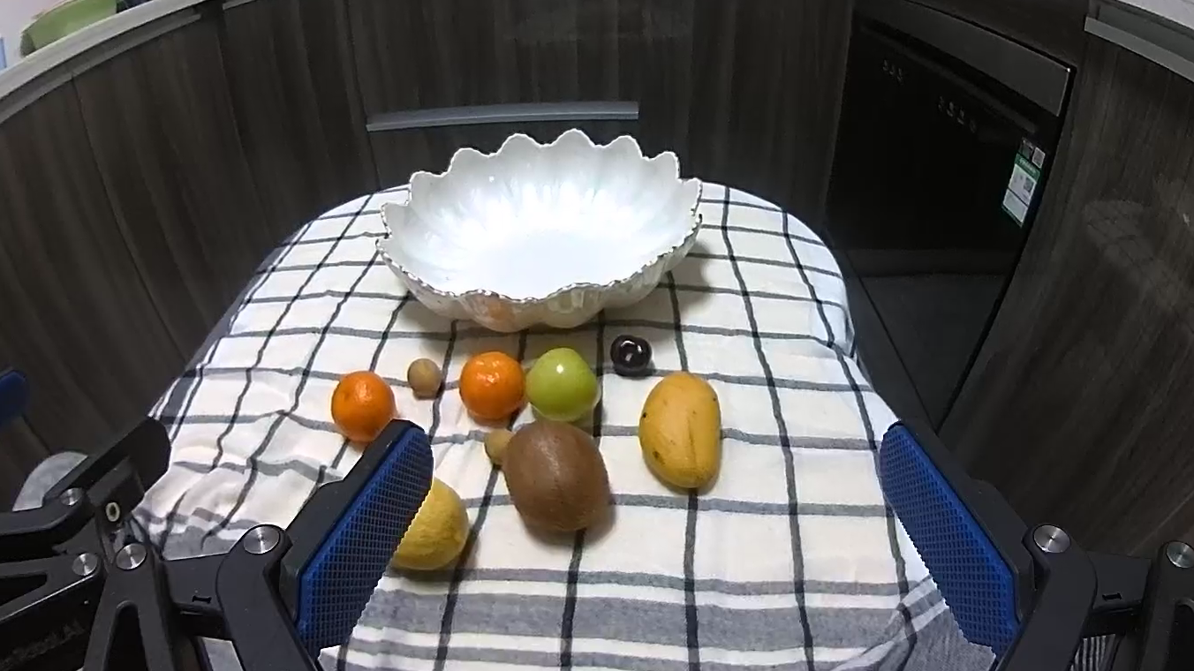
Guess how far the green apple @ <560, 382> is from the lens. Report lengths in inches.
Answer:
I'd say 12.9 in.
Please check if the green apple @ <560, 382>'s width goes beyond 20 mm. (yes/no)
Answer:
Yes.
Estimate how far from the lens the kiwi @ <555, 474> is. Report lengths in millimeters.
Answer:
Roughly 262 mm from the viewpoint.
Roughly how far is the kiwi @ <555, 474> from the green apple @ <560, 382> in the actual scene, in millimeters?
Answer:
75 mm
